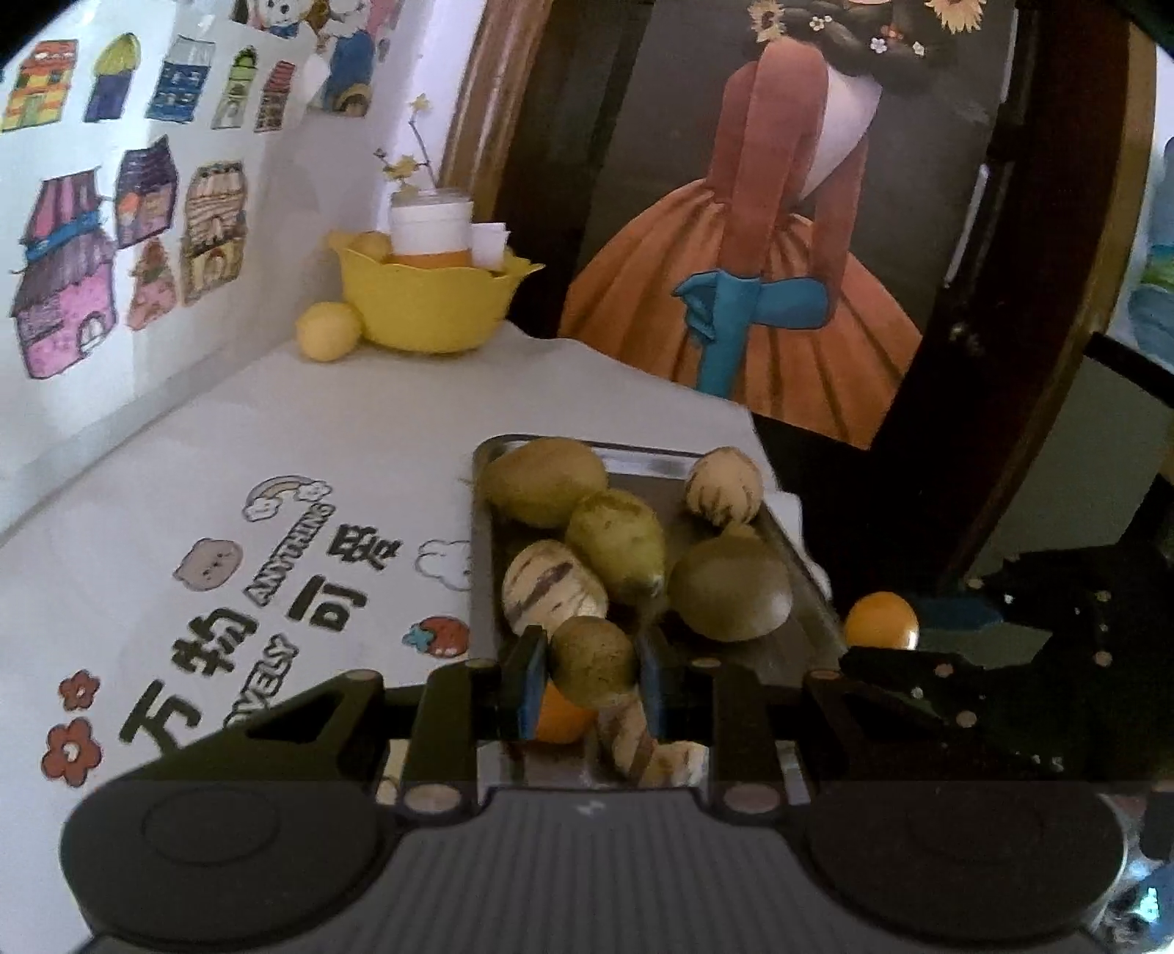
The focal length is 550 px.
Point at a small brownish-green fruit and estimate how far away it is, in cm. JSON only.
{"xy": [593, 663], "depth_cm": 13.5}
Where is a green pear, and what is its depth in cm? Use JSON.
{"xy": [617, 544], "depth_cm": 26.5}
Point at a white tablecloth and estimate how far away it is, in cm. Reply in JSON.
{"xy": [221, 456], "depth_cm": 29.7}
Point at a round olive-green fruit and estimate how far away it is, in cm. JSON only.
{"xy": [731, 588], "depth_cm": 26.3}
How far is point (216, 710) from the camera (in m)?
0.169
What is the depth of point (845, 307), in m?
0.795
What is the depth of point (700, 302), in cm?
81.8
